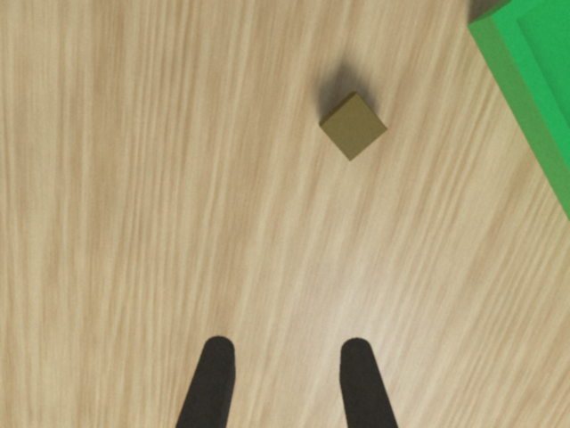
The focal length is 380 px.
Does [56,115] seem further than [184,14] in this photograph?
Yes

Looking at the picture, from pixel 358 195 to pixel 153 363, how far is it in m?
0.183

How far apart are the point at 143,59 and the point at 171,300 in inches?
5.76

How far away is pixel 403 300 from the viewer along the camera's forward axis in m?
0.235

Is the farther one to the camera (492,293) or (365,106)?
(492,293)

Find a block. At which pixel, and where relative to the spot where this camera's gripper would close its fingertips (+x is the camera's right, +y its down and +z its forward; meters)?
(352,126), offset (0.032, -0.077, 0.090)

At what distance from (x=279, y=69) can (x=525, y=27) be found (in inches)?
4.73

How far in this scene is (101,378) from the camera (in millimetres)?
271

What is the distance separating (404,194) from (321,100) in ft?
0.231

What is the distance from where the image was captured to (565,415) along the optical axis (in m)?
0.254

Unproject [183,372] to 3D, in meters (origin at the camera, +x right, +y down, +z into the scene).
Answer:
(-0.071, 0.111, 0.264)

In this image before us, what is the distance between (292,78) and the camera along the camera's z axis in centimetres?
19.8

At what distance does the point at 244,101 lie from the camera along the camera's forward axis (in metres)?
0.203

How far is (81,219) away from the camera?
232 millimetres

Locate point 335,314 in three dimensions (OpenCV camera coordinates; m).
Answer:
(0.032, 0.064, 0.241)

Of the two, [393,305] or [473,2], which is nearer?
[473,2]

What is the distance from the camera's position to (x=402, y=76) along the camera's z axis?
19.4 centimetres

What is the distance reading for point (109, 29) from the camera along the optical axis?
197mm
